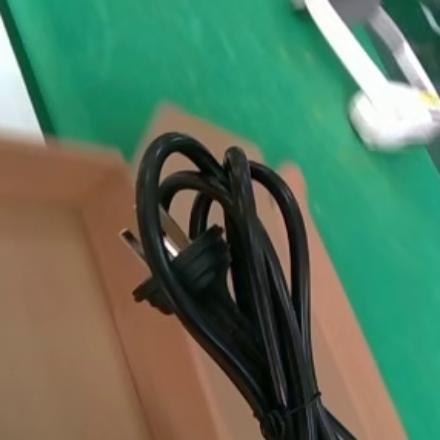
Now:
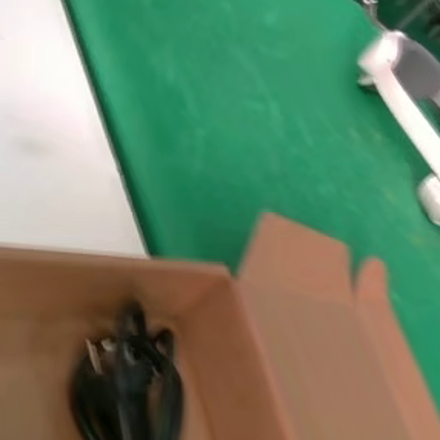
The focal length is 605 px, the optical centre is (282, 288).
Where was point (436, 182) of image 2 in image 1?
[365, 101]
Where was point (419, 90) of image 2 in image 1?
[353, 12]
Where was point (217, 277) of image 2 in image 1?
[111, 163]
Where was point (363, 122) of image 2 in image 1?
[294, 42]
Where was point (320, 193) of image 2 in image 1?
[241, 106]
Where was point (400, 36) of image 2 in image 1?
out of view
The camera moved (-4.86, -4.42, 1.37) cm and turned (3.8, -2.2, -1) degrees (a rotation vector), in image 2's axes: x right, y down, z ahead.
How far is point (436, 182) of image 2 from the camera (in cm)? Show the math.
Same point in image 1: (365, 101)
Lens distortion: small
Corrected for the turn = (365, 101) rotated by (-3.8, 2.2, 1) degrees = (390, 145)
Disparity in x = 390 − 436 = -46 px
Pixels from centre = 390 − 282 = 108 px
Depth = (focal length × move right − pixels from centre × move ahead) / disparity = (605 × (-4.86) − 108 × 1.37) / (-46) = (-2940.3 − 147.96) / (-46) = -3088.26 / (-46) = 67.1 cm
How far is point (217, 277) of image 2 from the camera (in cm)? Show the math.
Same point in image 1: (111, 163)
Lens distortion: small
Corrected for the turn = (111, 163) rotated by (-3.8, 2.2, 1) degrees = (139, 203)
Disparity in x = 139 − 217 = -78 px
Pixels from centre = 139 − 282 = -143 px
Depth = (focal length × move right − pixels from centre × move ahead) / disparity = (605 × (-4.86) − (-143) × 1.37) / (-78) = (-2940.3 − (-195.91)) / (-78) = -2744.39 / (-78) = 35.2 cm
